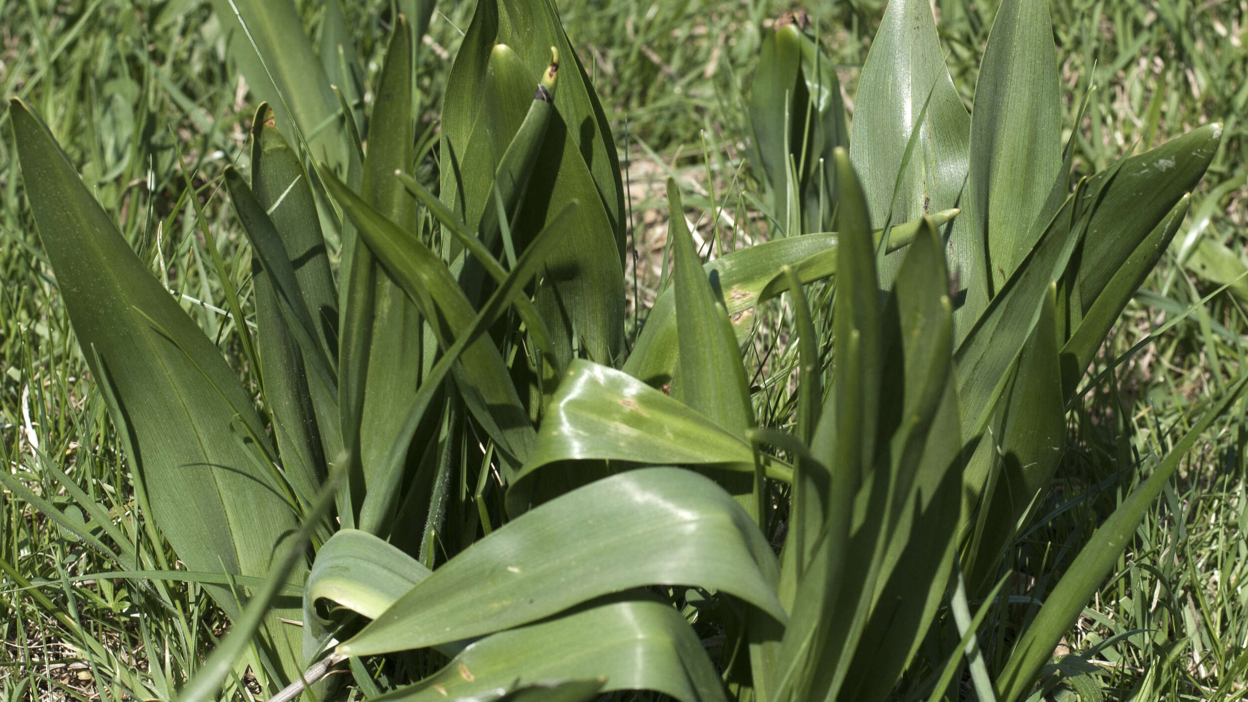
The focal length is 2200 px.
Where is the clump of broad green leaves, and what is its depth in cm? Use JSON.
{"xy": [590, 409], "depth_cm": 73.0}
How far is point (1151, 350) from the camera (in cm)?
102.3
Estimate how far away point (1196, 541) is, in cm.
89.8
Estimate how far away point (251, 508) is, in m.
0.795
